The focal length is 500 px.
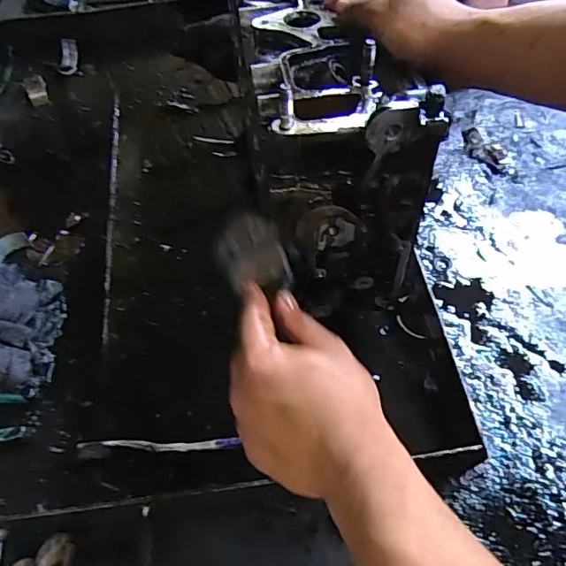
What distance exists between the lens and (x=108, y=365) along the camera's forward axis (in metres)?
0.530

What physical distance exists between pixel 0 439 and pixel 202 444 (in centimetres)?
18.9

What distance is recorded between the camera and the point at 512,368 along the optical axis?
0.522 metres

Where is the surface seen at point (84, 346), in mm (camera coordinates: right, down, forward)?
(-214, 68, 543)

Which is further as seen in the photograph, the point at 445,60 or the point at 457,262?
the point at 457,262

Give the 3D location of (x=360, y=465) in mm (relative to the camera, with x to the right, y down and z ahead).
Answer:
(40, 95, 262)

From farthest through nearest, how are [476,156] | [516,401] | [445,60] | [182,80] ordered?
[182,80] > [476,156] > [516,401] > [445,60]

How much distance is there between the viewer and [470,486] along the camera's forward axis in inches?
18.01

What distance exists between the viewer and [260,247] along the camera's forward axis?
39.3 centimetres

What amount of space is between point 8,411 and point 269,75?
1.333 feet

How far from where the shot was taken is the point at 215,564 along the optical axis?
1.399ft

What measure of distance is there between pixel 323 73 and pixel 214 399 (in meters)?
0.315

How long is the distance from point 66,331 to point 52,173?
0.262m

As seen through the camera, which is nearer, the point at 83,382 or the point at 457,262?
the point at 83,382

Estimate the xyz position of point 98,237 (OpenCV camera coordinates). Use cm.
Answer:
(-22.9, -5.7, 62.6)

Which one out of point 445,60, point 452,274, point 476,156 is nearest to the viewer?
point 445,60

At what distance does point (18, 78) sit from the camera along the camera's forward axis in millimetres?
814

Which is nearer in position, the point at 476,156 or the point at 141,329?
the point at 141,329

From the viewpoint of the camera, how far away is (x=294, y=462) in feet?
0.981

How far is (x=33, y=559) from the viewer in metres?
0.429

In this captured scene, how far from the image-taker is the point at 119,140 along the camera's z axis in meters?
0.725

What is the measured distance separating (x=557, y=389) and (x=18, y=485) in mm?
529

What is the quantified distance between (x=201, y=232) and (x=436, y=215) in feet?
0.980
